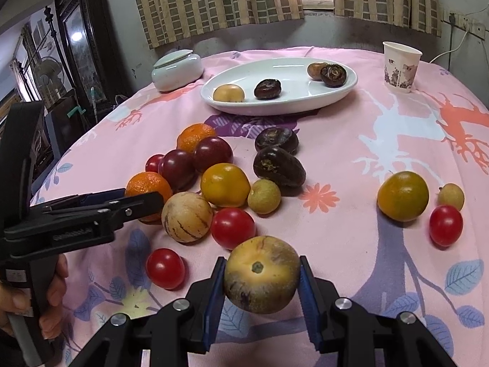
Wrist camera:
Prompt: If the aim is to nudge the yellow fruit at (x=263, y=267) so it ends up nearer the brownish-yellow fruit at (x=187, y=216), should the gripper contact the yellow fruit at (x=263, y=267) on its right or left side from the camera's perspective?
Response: right

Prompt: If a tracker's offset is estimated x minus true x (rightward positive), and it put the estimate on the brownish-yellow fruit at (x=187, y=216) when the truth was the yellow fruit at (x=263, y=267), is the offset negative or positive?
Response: negative

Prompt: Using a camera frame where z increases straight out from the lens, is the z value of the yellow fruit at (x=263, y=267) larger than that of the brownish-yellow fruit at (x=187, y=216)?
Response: no

